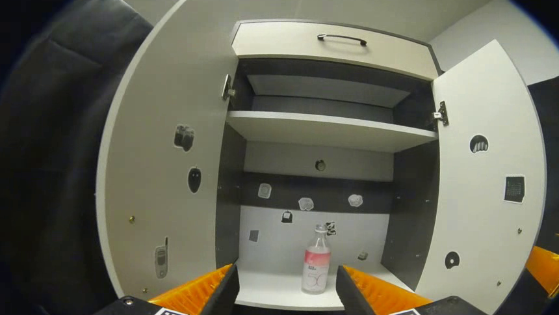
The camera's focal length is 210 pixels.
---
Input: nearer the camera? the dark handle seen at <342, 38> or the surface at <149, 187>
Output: the surface at <149, 187>
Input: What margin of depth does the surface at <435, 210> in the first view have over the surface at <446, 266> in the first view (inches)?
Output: approximately 4.0 inches
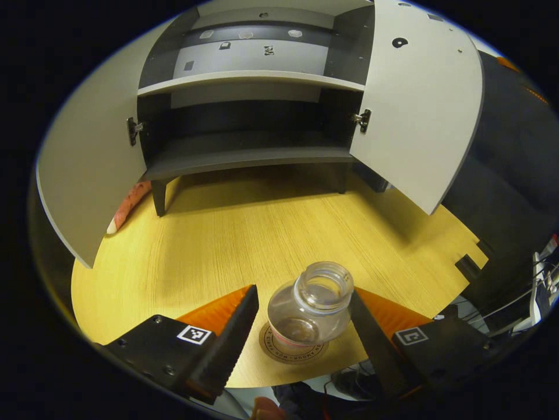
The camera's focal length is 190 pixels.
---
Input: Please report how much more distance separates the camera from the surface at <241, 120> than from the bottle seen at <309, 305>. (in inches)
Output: approximately 15.0 inches
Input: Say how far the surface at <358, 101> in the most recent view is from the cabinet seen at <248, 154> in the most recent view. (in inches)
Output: approximately 10.2 inches
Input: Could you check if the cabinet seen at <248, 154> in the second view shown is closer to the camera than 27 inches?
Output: yes
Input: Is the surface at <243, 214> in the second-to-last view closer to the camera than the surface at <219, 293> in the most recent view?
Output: no
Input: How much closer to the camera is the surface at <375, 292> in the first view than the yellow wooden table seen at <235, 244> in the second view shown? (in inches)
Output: 8.3 inches
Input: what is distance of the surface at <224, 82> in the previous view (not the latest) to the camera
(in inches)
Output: approximately 14.5 inches
